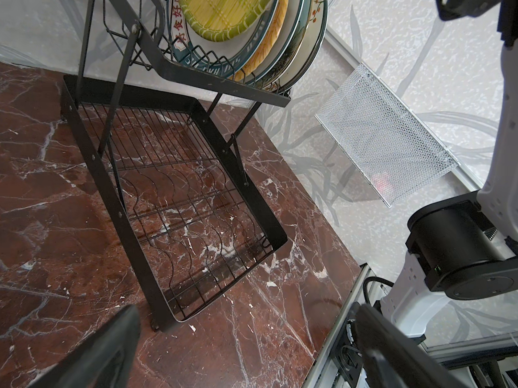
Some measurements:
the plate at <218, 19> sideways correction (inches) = left by 1.5
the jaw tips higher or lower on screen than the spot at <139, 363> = higher
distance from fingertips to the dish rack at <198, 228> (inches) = 13.7
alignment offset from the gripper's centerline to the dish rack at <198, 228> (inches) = left by 3.8 / down by 6.5
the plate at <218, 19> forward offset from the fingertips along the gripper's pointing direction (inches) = 10.8
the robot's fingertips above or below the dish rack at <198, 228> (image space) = below
